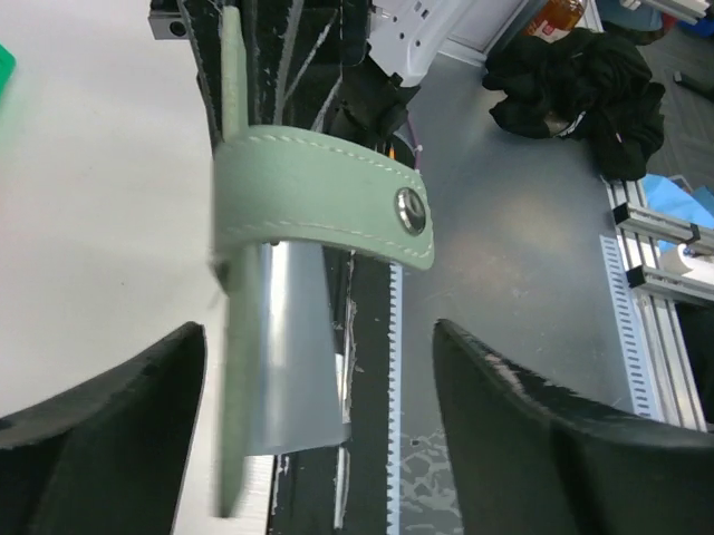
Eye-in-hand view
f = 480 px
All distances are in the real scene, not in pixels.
The spot at x=29, y=96 is how far from the spot at x=18, y=421?
56.6 cm.
Tell me the distance from the camera to the spot at x=509, y=499.
8.9 cm.
If I'm looking through this camera, how far away is the spot at x=568, y=350?
65.0 cm.
distance camera the spot at x=29, y=96
50.0 cm.
Please tell me the depth of the spot at x=509, y=313 as seen from the camera.
63.7 cm.
In this picture, how far from the camera is the spot at x=18, y=421?
7.2 cm.
Of the two, the spot at x=190, y=66 and the spot at x=476, y=386, which one is farther back?
The spot at x=190, y=66.
